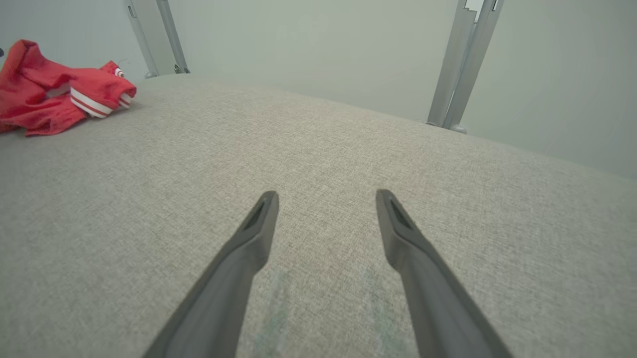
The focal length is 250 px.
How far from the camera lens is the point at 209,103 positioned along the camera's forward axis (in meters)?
0.335

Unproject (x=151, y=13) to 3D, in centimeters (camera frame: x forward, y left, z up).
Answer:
(85.1, 59.8, 59.3)

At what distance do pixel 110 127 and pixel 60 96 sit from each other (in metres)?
0.102

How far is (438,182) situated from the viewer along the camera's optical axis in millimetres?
197

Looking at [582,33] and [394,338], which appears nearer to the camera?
[394,338]

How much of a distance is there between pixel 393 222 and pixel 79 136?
1.180ft

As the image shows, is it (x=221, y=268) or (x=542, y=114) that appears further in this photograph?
(x=542, y=114)

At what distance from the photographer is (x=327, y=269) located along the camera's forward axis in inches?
5.37

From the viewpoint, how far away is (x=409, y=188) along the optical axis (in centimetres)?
18.9

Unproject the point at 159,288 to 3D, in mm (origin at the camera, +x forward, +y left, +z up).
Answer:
(131, 86, -60)

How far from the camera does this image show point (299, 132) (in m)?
0.263

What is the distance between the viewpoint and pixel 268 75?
0.784 m

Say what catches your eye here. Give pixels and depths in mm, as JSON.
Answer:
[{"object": "garment", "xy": [49, 94], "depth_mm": 301}, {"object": "pale metal post", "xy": [455, 74], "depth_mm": 513}]

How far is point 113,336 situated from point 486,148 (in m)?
0.332

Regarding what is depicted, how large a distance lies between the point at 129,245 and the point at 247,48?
0.773 meters

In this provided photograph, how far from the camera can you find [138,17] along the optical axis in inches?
32.26

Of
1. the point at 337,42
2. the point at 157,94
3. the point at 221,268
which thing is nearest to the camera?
the point at 221,268

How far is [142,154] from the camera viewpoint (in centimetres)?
23.4
